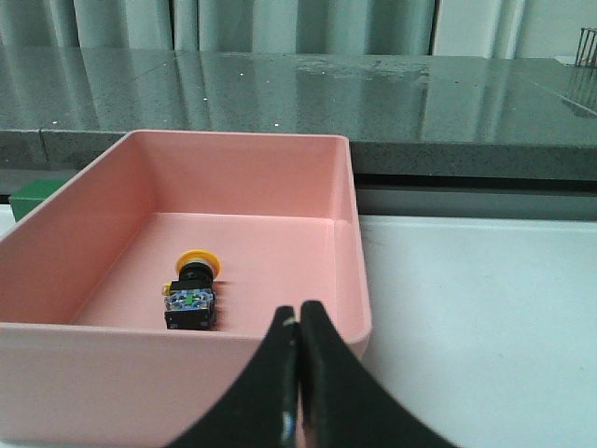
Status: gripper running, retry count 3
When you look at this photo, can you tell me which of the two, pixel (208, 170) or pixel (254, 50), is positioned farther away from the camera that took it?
pixel (254, 50)

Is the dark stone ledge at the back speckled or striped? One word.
Speckled

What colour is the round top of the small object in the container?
The round top is yellow.

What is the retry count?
The retry count is 3.

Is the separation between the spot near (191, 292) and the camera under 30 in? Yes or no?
yes

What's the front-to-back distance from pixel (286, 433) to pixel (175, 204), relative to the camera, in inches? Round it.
approx. 19 in

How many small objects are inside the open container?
There is one small object inside the container.

